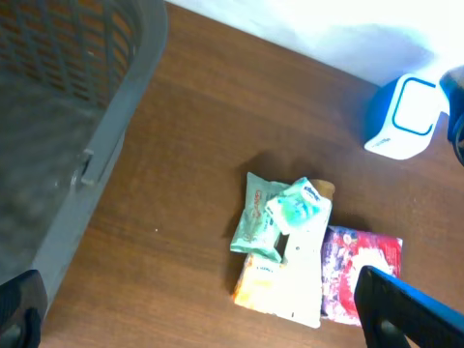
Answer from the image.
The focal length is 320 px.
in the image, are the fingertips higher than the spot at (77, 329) Yes.
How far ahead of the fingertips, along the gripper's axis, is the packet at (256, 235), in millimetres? Around 304 millimetres forward.
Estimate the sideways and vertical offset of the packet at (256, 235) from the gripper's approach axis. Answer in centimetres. The gripper should go 7.9 centimetres to the right and 21.0 centimetres down.
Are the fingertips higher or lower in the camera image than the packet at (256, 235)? The fingertips are lower in the camera image.
